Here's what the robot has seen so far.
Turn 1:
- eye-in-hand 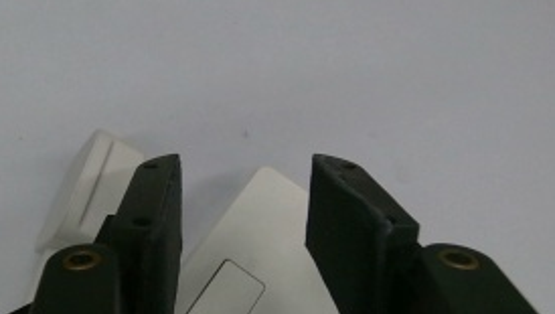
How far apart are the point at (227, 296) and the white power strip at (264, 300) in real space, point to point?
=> about 1.0 centimeters
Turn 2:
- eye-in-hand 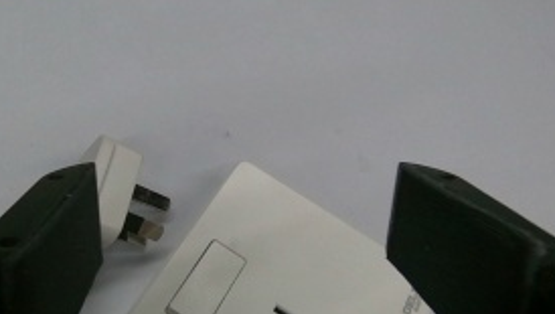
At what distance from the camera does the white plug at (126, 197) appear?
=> about 14.2 centimeters
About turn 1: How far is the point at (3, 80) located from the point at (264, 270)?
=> about 12.5 centimeters
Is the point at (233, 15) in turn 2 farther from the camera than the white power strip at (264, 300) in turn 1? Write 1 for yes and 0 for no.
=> 1
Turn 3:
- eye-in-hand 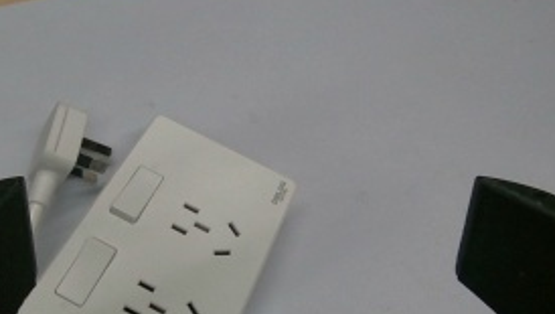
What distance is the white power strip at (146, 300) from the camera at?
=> about 18.3 centimeters
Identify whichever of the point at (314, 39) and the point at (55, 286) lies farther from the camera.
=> the point at (314, 39)
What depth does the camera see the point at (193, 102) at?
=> about 27.5 centimeters
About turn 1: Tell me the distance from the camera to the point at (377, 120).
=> about 19.3 centimeters
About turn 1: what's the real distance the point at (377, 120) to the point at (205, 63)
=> about 7.6 centimeters
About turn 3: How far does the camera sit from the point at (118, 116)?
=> about 25.5 centimeters
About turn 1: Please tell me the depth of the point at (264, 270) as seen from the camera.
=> about 12.5 centimeters
